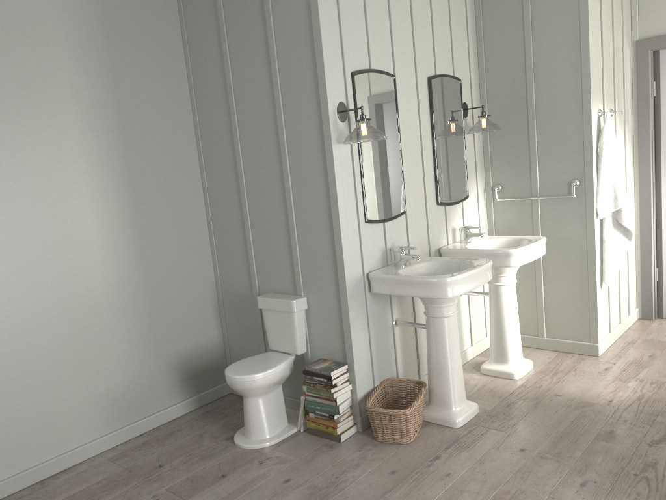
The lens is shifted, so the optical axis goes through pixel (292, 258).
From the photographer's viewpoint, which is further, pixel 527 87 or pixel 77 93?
pixel 527 87

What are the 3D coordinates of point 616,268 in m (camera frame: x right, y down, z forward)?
(2.25, 0.07, 4.01)

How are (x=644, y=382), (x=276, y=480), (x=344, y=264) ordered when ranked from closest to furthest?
(x=276, y=480)
(x=344, y=264)
(x=644, y=382)

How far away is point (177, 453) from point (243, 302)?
1045 mm

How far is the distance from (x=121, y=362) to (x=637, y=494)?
2761mm

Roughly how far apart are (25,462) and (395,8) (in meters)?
3.34

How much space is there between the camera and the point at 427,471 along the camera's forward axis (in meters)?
2.83

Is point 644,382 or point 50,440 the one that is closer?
point 50,440

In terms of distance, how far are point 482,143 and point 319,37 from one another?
1.87 m

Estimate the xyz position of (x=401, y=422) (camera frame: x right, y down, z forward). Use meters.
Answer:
(0.58, 0.87, 3.07)

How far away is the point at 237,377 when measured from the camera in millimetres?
3207

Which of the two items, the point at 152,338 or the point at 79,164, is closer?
the point at 79,164

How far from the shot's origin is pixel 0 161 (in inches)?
118

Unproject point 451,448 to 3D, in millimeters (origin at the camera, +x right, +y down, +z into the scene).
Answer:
(832, 995, 3027)

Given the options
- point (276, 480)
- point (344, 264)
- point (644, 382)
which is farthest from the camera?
point (644, 382)

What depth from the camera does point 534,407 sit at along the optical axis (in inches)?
133

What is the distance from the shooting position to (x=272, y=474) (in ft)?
9.72

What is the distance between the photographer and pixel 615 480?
2.59 m

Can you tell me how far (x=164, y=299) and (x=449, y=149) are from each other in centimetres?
216

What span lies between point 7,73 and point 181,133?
1095mm

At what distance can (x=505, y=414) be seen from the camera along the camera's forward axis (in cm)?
333

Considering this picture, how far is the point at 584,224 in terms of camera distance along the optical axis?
3941 mm

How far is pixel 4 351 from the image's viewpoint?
3.03 metres
